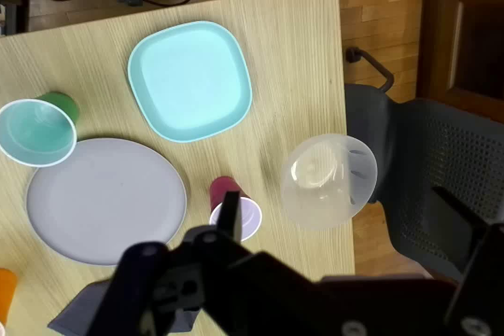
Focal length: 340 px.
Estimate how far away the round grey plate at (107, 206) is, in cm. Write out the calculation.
True span ≈ 27.0 cm
Opposite edges: (35, 231), (175, 169)
Span in pixels = √((175 - 35)² + (231 - 169)²) = 153 px
Depth = focal length × true span / span in pixels = 340 × 27.0 / 153 = 60.0 cm
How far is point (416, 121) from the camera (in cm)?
91.9
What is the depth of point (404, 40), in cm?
159.4
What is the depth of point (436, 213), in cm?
15.1
